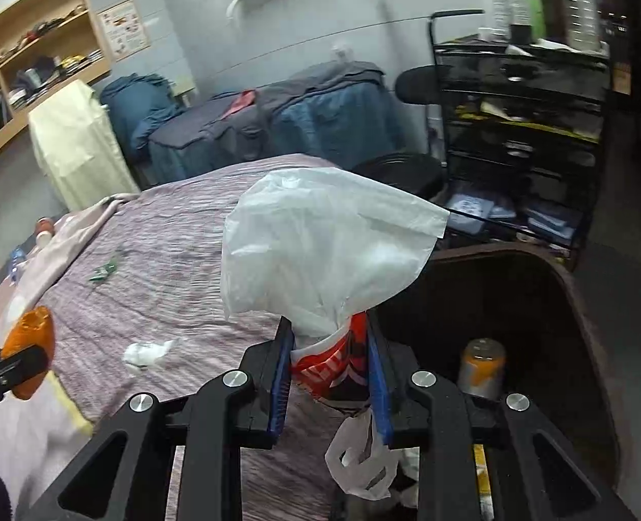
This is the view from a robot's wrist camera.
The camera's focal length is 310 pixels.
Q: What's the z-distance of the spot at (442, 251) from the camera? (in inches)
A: About 12.1 inches.
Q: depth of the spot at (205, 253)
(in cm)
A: About 34.4 centimetres.
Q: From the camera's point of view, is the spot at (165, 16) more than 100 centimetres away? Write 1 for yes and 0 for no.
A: 1
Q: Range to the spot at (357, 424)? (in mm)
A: About 122 millimetres.
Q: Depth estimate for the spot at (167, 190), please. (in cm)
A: About 57.9 centimetres.
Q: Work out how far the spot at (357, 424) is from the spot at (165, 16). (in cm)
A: About 341.5 centimetres.
